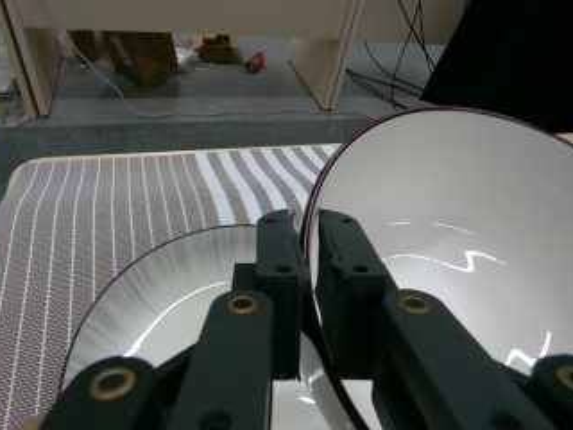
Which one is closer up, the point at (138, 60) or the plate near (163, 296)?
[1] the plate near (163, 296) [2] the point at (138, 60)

1

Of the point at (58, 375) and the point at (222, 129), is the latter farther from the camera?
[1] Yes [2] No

1

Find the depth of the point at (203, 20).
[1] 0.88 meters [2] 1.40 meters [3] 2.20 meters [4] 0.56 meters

2

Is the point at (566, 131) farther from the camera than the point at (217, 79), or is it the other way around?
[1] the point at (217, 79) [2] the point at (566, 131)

1

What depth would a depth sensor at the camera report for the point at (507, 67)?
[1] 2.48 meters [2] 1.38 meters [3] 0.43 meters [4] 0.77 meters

2

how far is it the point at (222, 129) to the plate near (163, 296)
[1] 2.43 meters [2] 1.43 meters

2

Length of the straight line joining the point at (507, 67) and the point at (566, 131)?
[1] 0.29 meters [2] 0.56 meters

1

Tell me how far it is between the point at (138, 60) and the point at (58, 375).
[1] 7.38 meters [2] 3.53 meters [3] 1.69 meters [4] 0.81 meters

3

